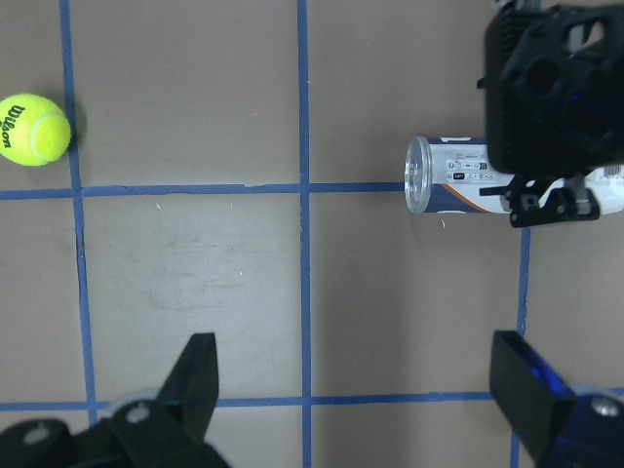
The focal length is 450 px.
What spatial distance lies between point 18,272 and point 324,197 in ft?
1.103

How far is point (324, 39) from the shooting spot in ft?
1.555

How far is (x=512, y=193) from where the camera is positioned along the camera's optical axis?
1.146ft

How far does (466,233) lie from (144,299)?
1.166 feet

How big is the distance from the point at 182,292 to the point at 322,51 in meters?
0.297

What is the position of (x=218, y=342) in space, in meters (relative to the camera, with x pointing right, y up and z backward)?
(-0.104, -0.116, -0.491)

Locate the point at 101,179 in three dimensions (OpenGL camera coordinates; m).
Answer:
(-0.225, 0.059, -0.477)

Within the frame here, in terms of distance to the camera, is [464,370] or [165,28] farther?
[464,370]

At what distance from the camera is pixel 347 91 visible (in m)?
0.479

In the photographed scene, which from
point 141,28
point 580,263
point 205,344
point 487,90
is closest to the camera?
point 205,344

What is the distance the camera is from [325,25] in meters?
0.473

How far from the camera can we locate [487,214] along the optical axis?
1.614 ft

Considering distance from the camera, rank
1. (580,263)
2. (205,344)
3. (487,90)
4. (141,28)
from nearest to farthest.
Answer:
(205,344) → (487,90) → (141,28) → (580,263)

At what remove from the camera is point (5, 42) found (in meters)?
0.463

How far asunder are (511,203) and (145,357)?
39.7cm

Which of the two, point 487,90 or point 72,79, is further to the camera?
point 72,79

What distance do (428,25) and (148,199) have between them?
1.143 ft

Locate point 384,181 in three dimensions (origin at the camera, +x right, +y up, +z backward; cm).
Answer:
(7.5, 5.8, -48.6)

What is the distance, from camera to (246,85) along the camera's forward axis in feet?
1.558

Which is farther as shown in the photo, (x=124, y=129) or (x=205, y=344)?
(x=124, y=129)

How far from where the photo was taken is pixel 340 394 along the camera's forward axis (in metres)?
0.498

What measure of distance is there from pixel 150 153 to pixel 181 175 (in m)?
0.040

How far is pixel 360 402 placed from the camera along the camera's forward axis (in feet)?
1.637
